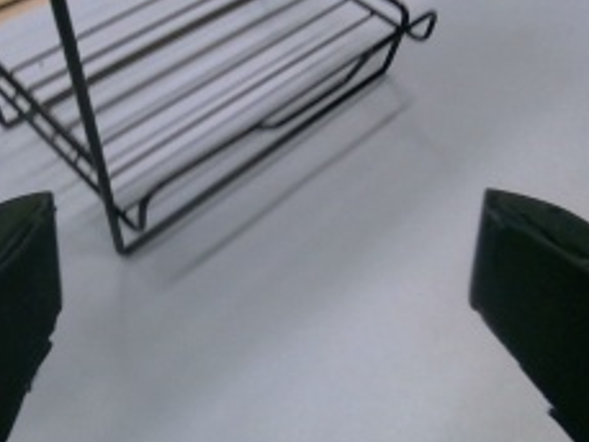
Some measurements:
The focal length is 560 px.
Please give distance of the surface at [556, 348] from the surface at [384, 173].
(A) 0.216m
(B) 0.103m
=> A
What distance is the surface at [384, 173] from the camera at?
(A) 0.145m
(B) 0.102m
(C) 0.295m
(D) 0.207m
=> C
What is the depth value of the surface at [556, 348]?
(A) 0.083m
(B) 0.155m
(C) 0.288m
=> A
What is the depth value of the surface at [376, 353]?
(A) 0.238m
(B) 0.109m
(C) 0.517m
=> A
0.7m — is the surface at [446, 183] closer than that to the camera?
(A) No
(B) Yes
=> B
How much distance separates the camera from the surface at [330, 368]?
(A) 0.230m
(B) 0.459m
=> A
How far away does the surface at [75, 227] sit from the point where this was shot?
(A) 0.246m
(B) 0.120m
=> A
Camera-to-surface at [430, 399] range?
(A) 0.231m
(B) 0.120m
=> A
